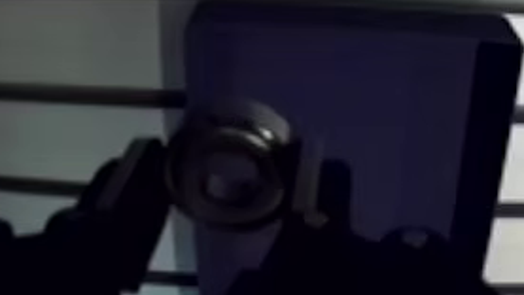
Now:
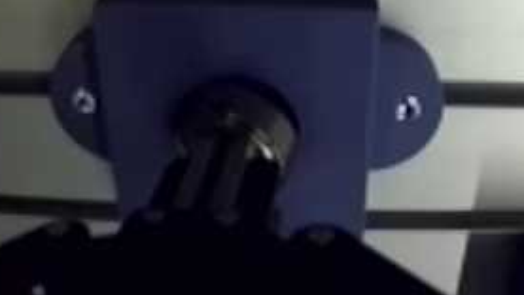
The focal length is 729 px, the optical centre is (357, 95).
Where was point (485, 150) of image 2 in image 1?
out of view
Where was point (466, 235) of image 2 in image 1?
[157, 3]
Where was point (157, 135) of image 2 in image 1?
out of view
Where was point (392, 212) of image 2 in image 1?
out of view
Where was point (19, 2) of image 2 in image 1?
out of view
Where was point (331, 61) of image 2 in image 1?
out of view
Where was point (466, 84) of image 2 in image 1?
out of view
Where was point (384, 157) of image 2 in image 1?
out of view
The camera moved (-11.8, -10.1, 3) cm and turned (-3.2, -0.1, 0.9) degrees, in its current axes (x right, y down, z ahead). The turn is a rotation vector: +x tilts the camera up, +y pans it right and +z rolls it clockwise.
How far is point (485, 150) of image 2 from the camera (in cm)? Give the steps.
Same point in image 1: out of view, so can't triangulate
Estimated depth ≈ 23.4 cm
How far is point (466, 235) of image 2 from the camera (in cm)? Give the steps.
Same point in image 1: (157, 3)
Lens distortion: too large to triangulate
Estimated depth ≈ 25.2 cm
